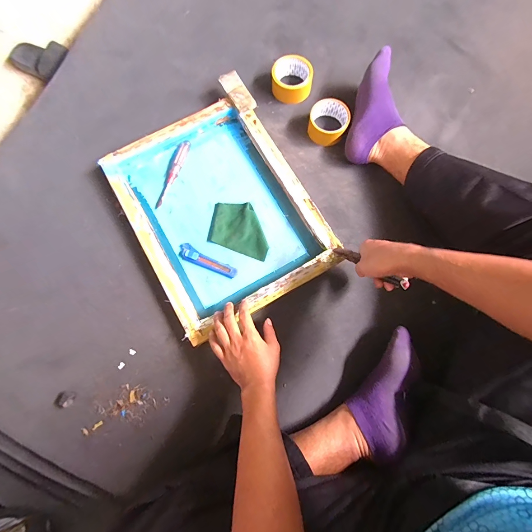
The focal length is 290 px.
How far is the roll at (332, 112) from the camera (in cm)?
66.9
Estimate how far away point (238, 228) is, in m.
0.64
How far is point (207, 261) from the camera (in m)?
0.63
